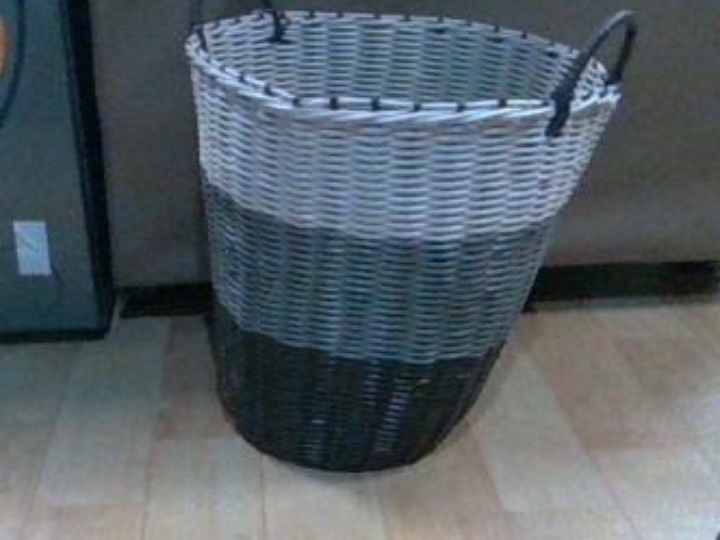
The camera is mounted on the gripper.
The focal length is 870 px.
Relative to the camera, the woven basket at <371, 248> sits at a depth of 0.795 m.
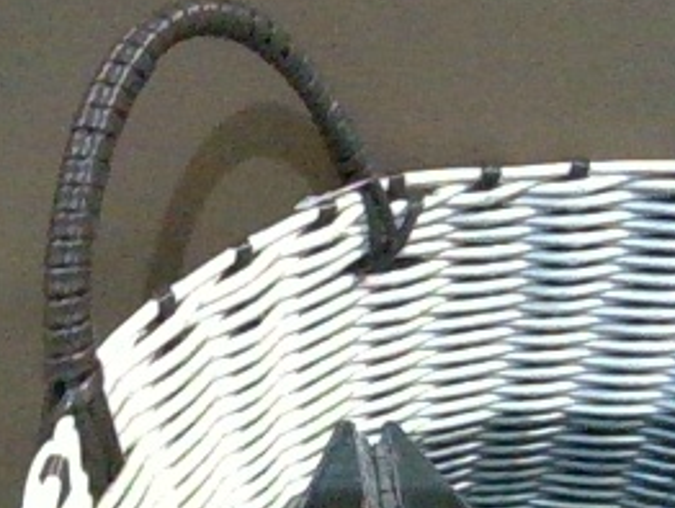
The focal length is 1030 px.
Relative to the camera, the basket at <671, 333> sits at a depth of 0.412 m.
